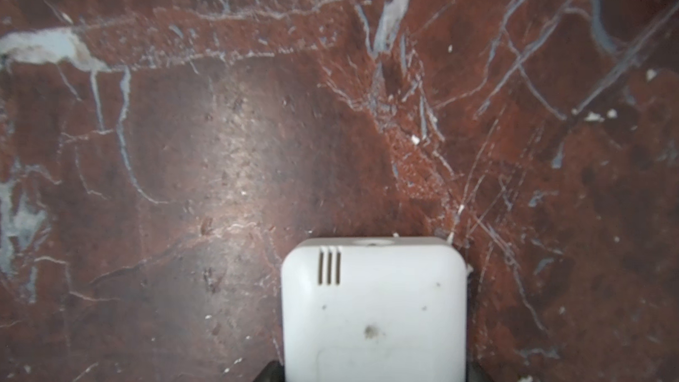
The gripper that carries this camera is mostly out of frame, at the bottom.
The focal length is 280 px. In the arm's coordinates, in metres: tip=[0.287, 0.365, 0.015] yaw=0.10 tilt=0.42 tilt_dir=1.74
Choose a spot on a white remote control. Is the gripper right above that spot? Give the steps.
White remote control: at (373, 329)
Going straight down, the gripper lands at: (365, 374)
Gap right in the image ~ 0.003 m
Gap up in the image ~ 0.022 m
Image right, in the arm's axes = (cos(yaw), sin(yaw)) = (cos(0.10), sin(0.10)) = (0.995, 0.100)
Image up, in the arm's axes = (-sin(yaw), cos(yaw)) = (-0.100, 0.995)
Move = gap right * image right + gap up * image up = 0.003 * (0.995, 0.100) + 0.022 * (-0.100, 0.995) = (0.001, 0.022) m
New position = tip + move = (0.287, 0.365) + (0.001, 0.022) = (0.288, 0.387) m
Distance to move = sqrt(0.001**2 + 0.022**2) = 0.022 m
Lined up (within 0.02 m)? 0.022 >= 0.02, so no
